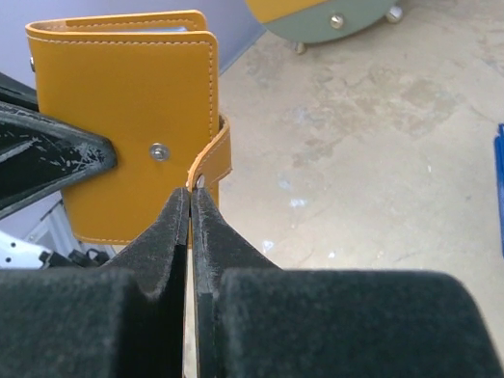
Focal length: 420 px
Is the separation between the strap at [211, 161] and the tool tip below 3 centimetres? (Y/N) Y
